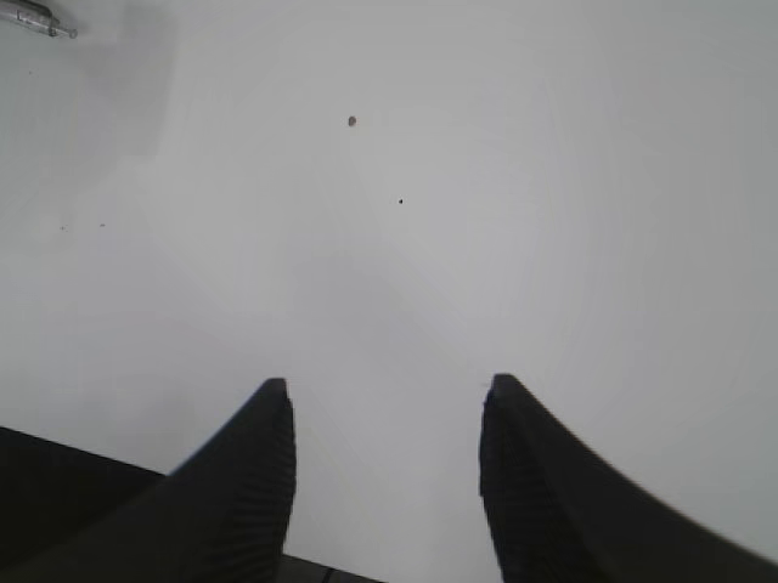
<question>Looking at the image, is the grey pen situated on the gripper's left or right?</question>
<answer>left</answer>
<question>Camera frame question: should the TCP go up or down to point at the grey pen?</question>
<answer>up</answer>
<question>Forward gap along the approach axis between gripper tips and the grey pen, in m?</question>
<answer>0.278 m</answer>
